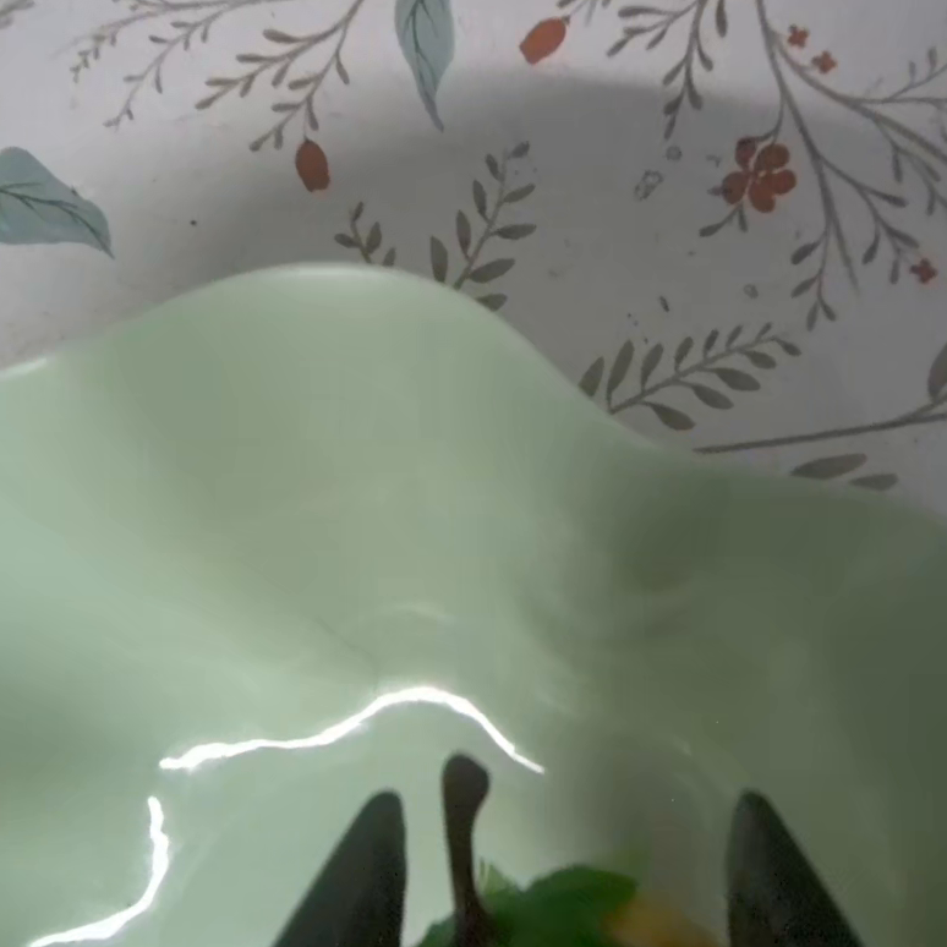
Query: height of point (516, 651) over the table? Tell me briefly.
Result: Relative to the table, the height of point (516, 651) is 16 mm.
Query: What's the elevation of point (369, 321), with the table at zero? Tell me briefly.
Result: Measured up from the table, point (369, 321) is at 60 mm.
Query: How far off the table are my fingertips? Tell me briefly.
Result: The tool tip's height over the table is 49 mm.
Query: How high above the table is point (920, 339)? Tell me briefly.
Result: Measured up from the table, point (920, 339) is at 0 mm.
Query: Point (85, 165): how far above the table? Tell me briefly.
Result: Relative to the table, the height of point (85, 165) is 0 mm.
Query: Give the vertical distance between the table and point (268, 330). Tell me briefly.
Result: Point (268, 330) is 61 mm above the table.
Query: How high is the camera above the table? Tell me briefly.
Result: The camera is 148 mm above the table.
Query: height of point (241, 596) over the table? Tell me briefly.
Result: Point (241, 596) is 27 mm above the table.
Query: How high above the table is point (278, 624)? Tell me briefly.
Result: Relative to the table, the height of point (278, 624) is 21 mm.
